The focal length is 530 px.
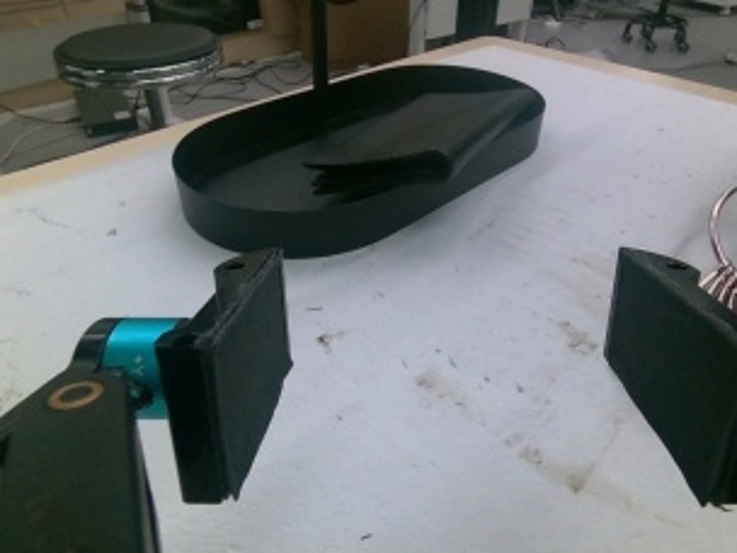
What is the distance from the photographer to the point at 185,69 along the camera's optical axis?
1.038m

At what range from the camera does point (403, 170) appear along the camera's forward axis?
0.928 ft

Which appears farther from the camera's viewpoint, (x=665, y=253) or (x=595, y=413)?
(x=665, y=253)

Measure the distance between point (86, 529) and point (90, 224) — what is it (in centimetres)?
30.8

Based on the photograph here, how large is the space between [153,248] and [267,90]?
2.226 m

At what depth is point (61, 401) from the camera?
6.9 cm

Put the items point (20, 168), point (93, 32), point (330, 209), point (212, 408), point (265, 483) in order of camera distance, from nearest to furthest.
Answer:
point (212, 408) < point (265, 483) < point (330, 209) < point (93, 32) < point (20, 168)

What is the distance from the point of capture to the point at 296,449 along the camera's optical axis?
0.195 m

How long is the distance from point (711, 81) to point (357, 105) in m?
2.878

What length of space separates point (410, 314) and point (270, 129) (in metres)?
0.215

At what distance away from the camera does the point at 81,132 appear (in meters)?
1.987

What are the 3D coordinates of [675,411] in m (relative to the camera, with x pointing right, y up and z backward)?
(0.051, -0.022, -0.083)

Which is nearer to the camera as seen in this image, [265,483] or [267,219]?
[265,483]

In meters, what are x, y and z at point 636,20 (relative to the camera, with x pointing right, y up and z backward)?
(1.707, 1.630, -3.228)

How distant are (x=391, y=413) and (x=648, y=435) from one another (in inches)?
3.93

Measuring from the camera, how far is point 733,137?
0.422 meters

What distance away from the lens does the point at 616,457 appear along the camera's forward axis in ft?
0.620

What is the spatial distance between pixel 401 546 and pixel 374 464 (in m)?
0.031

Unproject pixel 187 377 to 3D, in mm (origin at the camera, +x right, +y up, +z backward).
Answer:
(-25, -14, -75)

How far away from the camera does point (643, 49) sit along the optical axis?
299.1cm

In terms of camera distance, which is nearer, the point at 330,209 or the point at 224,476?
the point at 224,476

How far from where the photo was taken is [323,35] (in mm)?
381

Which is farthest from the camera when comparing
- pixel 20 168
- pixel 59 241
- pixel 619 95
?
pixel 20 168
